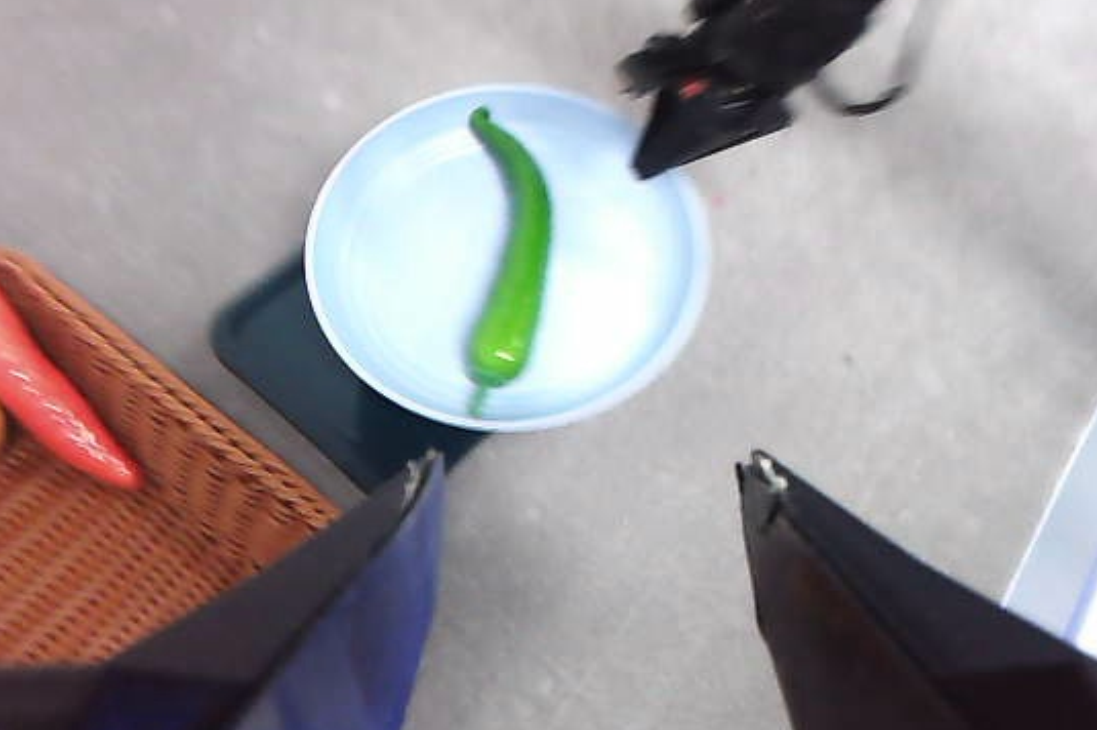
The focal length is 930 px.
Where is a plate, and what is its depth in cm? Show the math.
Location: (622, 275)
Opposite edges: (366, 134), (641, 386)
Size in pixels = √((641 − 366)² + (386 − 134)²) = 373 px
Actual size ≈ 18.3 cm
Depth = focal length × actual size / size in pixels = 930 × 18.3 / 373 = 45.6 cm
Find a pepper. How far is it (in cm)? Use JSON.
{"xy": [517, 245], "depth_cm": 44.8}
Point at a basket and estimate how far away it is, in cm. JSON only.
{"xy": [107, 499], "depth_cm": 46.0}
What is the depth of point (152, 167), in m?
0.591
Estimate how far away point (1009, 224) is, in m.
0.606
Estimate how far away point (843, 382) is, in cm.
53.4
